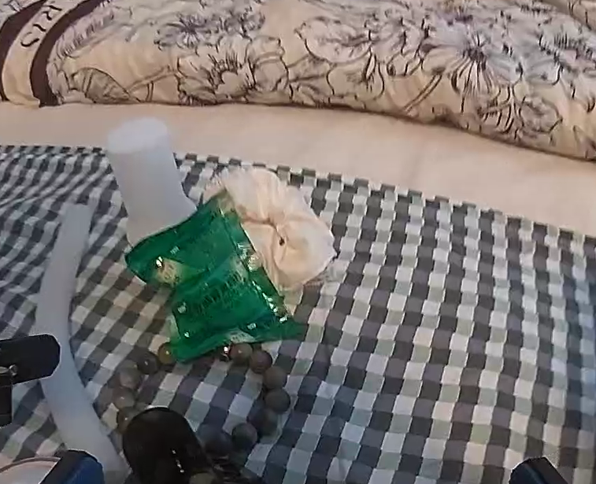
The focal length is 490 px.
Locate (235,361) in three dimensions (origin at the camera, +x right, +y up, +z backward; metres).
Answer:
(-0.032, -0.059, -0.237)

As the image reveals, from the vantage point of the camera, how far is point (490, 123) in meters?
0.389

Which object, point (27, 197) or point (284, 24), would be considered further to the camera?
point (284, 24)

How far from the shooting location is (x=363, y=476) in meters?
0.189

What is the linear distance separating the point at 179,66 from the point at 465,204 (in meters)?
0.295

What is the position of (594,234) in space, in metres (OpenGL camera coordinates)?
(0.212, 0.012, -0.305)

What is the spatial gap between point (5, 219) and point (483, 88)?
39.5 centimetres

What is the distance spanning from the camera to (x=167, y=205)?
0.810 ft

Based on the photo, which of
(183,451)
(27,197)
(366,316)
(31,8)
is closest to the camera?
(183,451)

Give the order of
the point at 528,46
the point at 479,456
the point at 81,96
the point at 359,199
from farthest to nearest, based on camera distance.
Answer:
the point at 81,96 > the point at 528,46 > the point at 359,199 > the point at 479,456

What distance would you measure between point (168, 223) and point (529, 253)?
0.721ft

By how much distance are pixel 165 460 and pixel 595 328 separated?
0.239 metres

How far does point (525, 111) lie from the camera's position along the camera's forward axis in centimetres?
36.9

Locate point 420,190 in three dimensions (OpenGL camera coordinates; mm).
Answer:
(89, 39, -347)

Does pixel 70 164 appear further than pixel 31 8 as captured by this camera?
No

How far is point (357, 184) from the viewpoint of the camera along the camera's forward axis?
337 millimetres

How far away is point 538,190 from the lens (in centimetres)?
34.8

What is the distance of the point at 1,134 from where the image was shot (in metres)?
0.466

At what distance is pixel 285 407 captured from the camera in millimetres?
218

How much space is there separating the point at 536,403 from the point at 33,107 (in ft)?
1.921

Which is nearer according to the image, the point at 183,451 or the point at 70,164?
the point at 183,451

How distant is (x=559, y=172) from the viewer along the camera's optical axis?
36.6cm

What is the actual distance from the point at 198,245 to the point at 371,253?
10.5 centimetres
